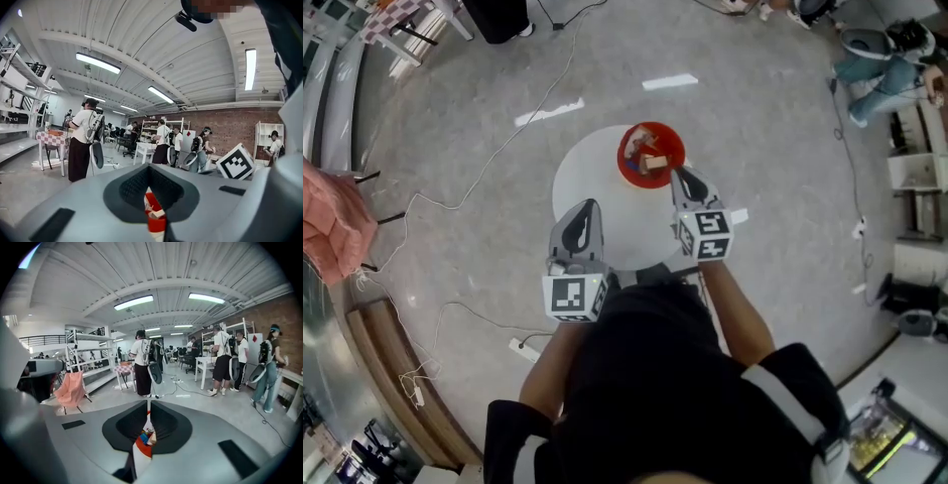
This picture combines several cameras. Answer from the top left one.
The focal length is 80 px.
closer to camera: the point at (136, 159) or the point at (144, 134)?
point at (136, 159)

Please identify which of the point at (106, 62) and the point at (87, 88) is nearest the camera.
point at (106, 62)

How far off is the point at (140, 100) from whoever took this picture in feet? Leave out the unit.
12.6

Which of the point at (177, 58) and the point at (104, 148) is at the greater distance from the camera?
point at (104, 148)

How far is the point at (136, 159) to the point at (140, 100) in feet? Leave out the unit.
8.9

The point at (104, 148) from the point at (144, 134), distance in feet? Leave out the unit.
7.6

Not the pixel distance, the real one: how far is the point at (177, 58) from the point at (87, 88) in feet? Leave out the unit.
13.3

